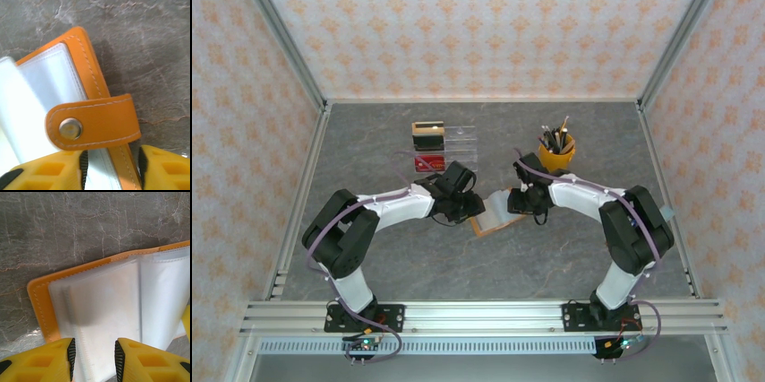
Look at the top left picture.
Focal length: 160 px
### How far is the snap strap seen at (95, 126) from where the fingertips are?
The snap strap seen at (95, 126) sits 0.032 m from the gripper's fingertips.

